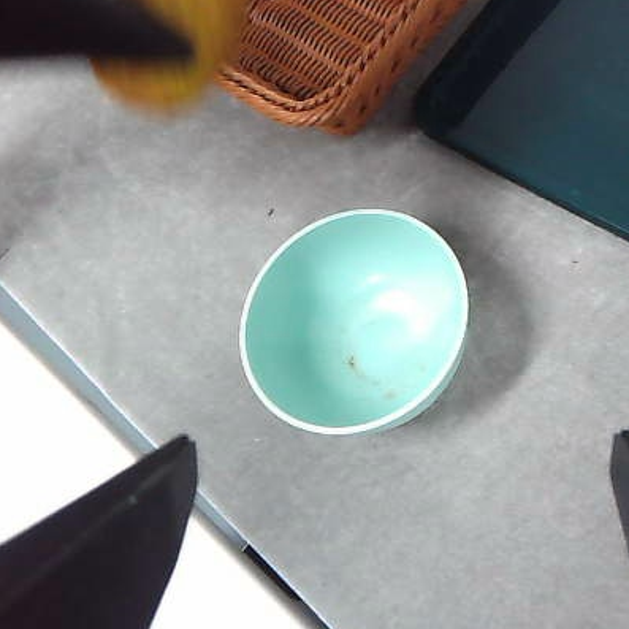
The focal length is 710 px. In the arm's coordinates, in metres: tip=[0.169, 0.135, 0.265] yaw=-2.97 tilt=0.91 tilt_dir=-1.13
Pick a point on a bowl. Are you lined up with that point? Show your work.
Bowl: pixel (354, 320)
Going straight down, the gripper lands at: (567, 591)
Gap right in the picture ≈ -0.105 m
Gap up in the picture ≈ 0.142 m
Picture right, in the arm's axes = (cos(yaw), sin(yaw)) = (cos(-2.97), sin(-2.97)) = (-0.985, -0.171)
Picture up, in the arm's axes = (-sin(yaw), cos(yaw)) = (0.171, -0.985)
Move = gap right × picture right + gap up × picture up = -0.105 × (-0.985, -0.171) + 0.142 × (0.171, -0.985) = (0.128, -0.122) m
New position = tip + move = (0.169, 0.135) + (0.128, -0.122) = (0.297, 0.013) m
Length of the move = √(0.128² + (-0.122)²) = 0.177 m
Lined up (within 0.02 m)? 0.177 ≥ 0.02, so no
